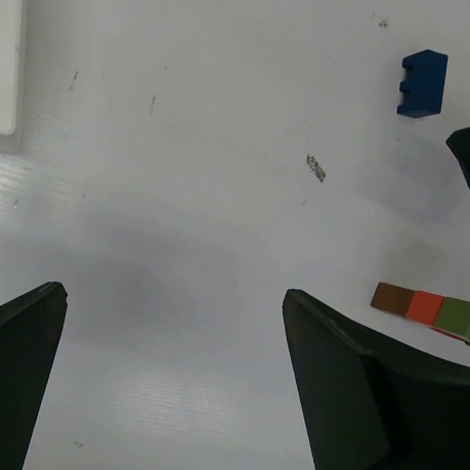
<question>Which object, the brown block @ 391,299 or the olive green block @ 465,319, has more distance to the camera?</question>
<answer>the brown block</answer>
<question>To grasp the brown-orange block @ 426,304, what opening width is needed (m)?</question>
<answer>0.026 meters</answer>
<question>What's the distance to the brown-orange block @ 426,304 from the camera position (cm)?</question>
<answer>37.2 centimeters</answer>
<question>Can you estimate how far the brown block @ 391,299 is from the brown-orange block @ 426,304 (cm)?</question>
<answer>5.3 centimeters</answer>
